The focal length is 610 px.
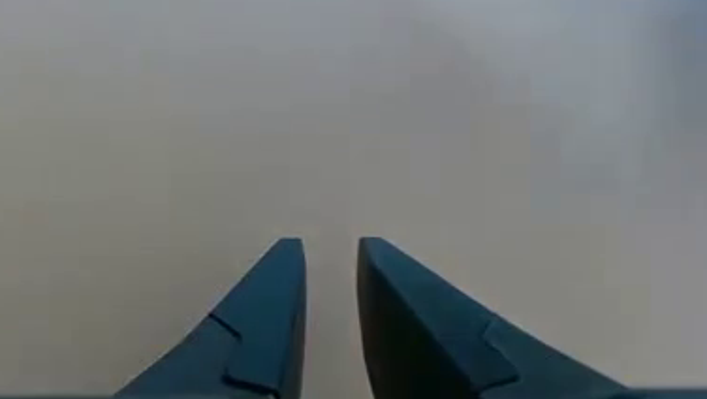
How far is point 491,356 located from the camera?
6.9 cm

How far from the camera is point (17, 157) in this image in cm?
12.6

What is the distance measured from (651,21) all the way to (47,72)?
14.8 cm

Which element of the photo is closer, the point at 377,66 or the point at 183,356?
the point at 183,356

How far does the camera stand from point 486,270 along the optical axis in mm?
139

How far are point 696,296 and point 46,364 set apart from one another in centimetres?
14.1

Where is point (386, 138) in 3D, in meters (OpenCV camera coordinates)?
(0.007, -0.014, 0.141)

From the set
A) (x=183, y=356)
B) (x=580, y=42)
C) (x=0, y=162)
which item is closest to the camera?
(x=183, y=356)

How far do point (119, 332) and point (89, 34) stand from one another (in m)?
0.07

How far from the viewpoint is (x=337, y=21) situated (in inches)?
5.74

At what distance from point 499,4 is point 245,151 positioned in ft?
0.24

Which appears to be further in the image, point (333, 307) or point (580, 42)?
point (580, 42)

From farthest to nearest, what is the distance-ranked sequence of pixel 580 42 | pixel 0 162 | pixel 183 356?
pixel 580 42 > pixel 0 162 > pixel 183 356

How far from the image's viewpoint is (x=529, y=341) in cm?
7.3

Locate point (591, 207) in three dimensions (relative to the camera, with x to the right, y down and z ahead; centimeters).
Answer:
(5.4, 0.2, 14.6)

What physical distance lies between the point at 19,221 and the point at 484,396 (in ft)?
0.34

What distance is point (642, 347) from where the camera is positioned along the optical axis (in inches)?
5.55

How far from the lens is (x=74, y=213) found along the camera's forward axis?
12.6cm

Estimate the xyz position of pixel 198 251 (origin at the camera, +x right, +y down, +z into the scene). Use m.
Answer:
(-0.033, 0.011, 0.129)

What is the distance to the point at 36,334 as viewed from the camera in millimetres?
119

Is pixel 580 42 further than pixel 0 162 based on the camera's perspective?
Yes

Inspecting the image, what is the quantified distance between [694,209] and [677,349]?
3.2 centimetres

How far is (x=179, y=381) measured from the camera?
59 mm
